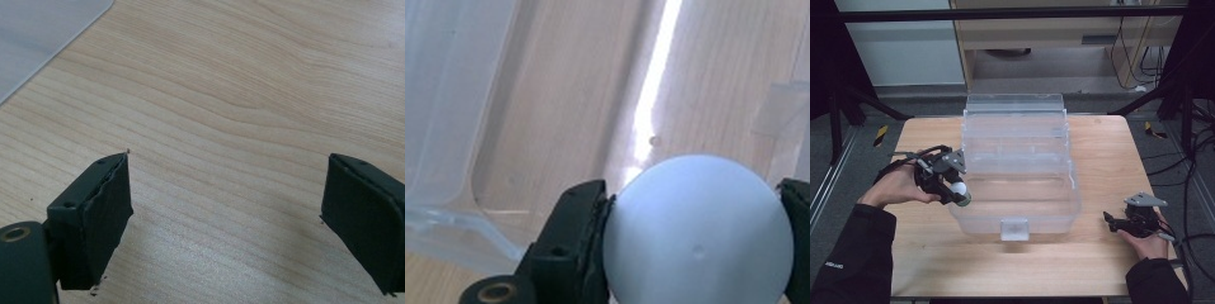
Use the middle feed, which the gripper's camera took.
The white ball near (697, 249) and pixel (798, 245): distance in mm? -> Roughly 21 mm
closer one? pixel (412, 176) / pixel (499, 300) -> Pixel (499, 300)
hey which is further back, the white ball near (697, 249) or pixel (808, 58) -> Pixel (808, 58)
